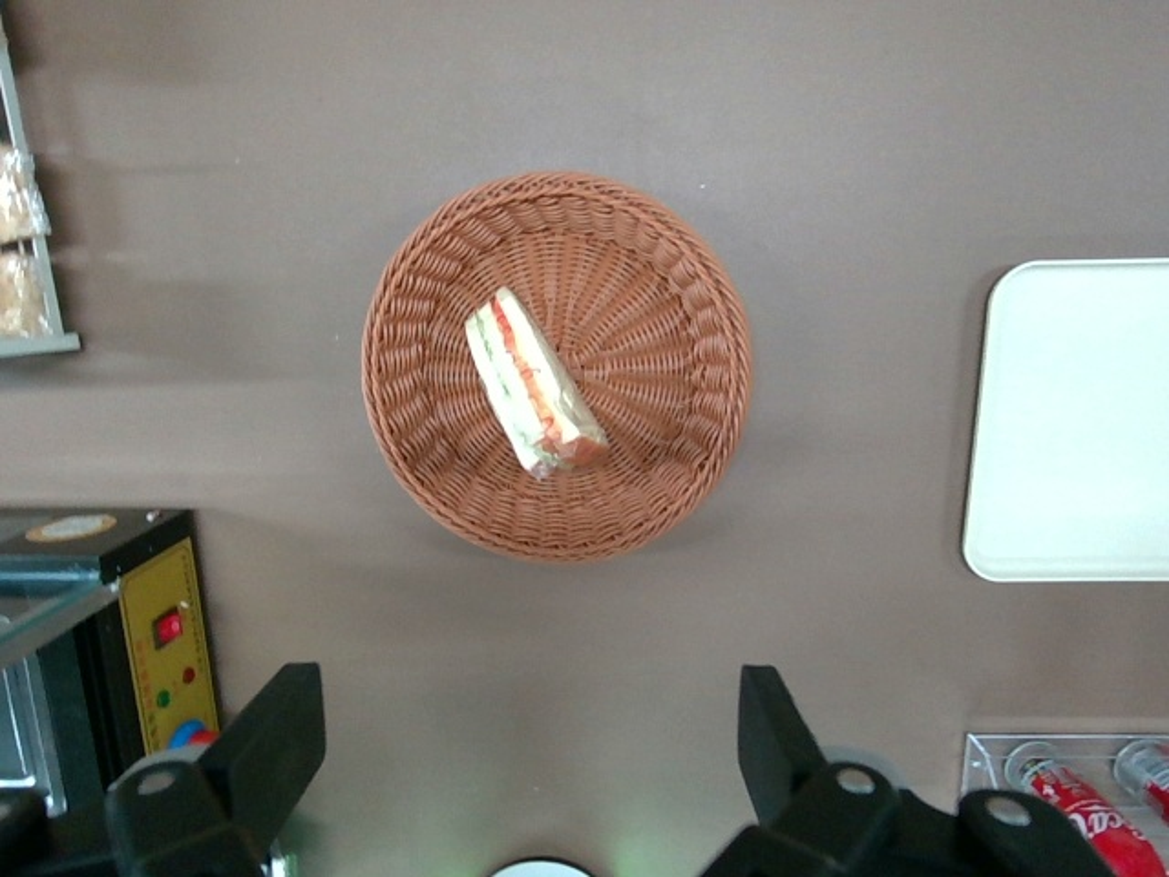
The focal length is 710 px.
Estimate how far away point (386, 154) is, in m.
0.55
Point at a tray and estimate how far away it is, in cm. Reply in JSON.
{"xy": [1078, 421], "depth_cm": 57.7}
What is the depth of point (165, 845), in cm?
8.9
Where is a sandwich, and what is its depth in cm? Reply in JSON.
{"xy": [532, 384], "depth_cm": 48.9}
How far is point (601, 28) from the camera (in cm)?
52.6
